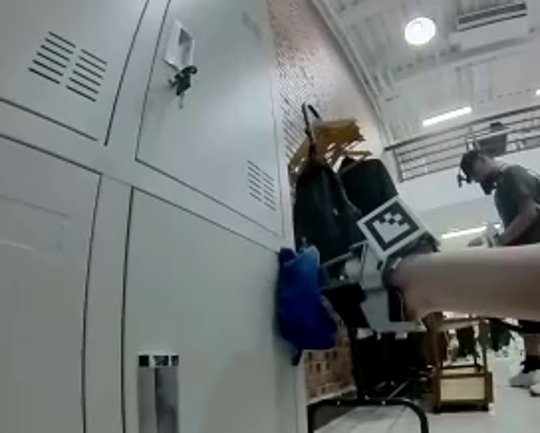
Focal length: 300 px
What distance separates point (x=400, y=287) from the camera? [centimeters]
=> 34.2 centimetres
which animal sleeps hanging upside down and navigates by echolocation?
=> a bat
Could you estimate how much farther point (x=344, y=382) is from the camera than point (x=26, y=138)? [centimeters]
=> 113.1 centimetres
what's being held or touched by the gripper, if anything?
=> looks like a blue fabric item
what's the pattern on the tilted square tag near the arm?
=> It's a black and white blocky pattern, like a fiducial marker.
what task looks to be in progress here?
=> Someone seems to be handling a blue item with a gripper device beside some lockers, maybe hanging it up or putting it away.
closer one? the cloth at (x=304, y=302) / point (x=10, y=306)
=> Point (x=10, y=306)
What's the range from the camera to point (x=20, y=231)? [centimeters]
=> 16.9 centimetres
